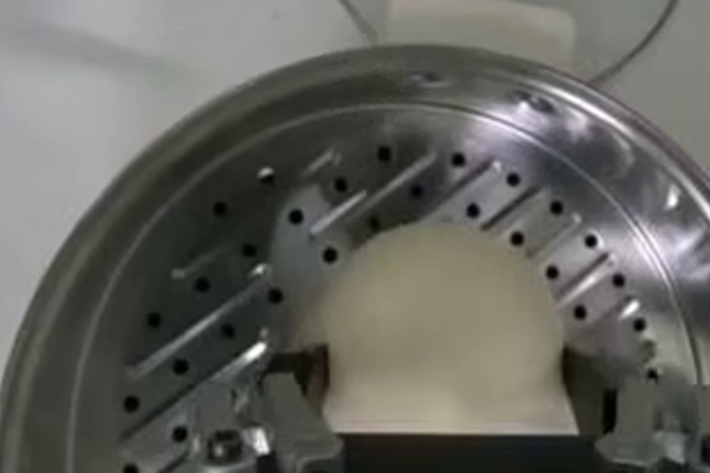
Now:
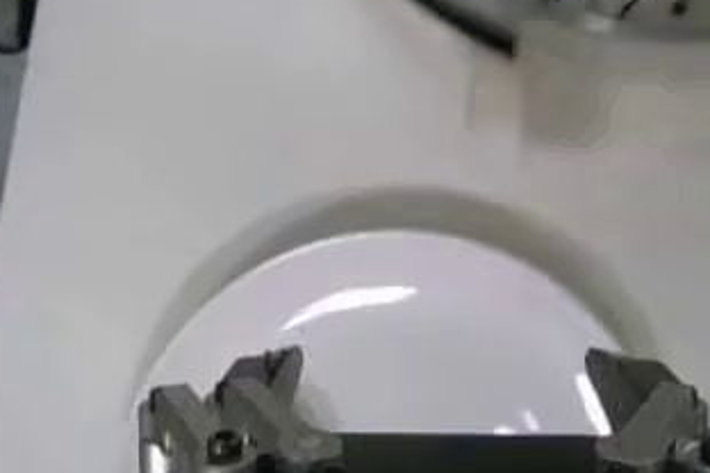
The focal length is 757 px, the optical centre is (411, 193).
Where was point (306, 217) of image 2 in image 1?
out of view
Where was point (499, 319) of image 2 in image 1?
out of view
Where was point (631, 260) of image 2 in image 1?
out of view
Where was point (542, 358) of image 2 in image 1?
out of view
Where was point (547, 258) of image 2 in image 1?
out of view
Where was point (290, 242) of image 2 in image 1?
out of view
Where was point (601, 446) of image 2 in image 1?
on the gripper
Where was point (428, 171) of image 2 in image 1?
out of view
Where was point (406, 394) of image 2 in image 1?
out of view
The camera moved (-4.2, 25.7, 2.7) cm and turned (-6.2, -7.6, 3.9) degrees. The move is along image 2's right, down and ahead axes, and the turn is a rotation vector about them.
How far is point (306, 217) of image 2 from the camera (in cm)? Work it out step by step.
In image 1: out of view, so can't triangulate
Depth ≈ 44.9 cm
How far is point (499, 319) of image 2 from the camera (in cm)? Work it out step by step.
In image 1: out of view, so can't triangulate
Depth ≈ 43.4 cm
